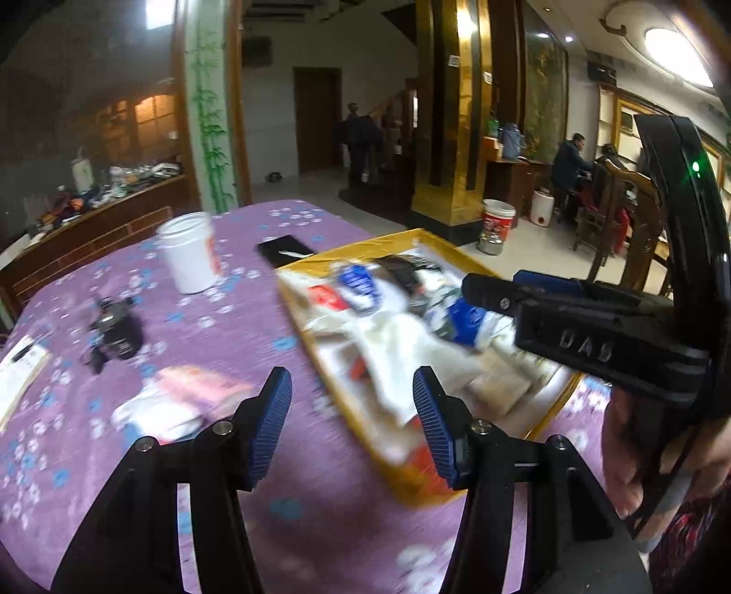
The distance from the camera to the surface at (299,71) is 358.5 cm.
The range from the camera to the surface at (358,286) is 33.1 cm.
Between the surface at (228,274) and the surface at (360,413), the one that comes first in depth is the surface at (360,413).
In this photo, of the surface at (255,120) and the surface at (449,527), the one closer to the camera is the surface at (449,527).
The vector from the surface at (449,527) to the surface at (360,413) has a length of 12.3 cm.
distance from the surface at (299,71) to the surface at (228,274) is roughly 502.9 cm
